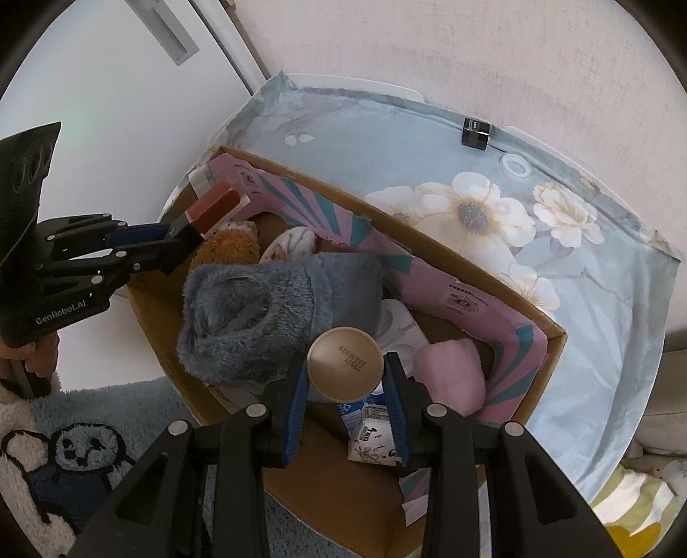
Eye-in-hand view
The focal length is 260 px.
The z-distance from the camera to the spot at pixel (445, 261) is 6 inches.
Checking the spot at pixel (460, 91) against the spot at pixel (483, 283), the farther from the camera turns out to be the spot at pixel (460, 91).
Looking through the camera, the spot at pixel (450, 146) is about 11 inches away.
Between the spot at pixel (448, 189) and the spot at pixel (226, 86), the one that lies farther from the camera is the spot at pixel (226, 86).
